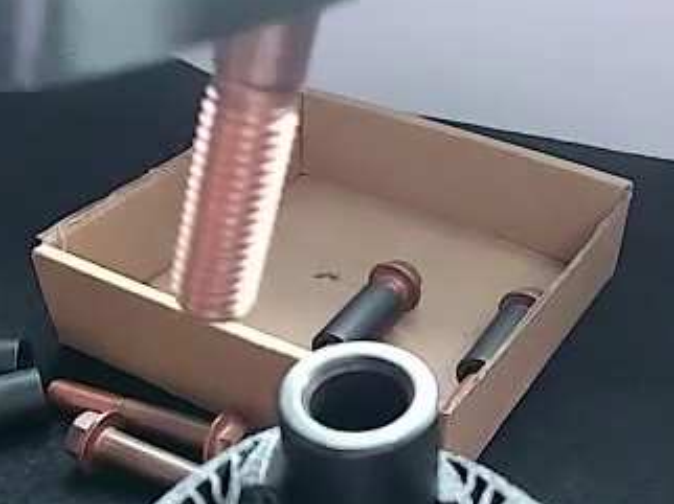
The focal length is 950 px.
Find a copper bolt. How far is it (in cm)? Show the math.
Position in the image: (97, 442)
Opposite edges: (67, 436), (178, 456)
Apparent span = √((178 − 67)² + (456 − 436)²) = 113 px
Physical span ≈ 3.5 cm
Distance = focal length × physical span ÷ apparent span = 950 × 3.5 ÷ 113 = 29.4 cm
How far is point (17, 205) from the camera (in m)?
0.420
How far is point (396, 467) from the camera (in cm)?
11.1
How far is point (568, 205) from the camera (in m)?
0.377
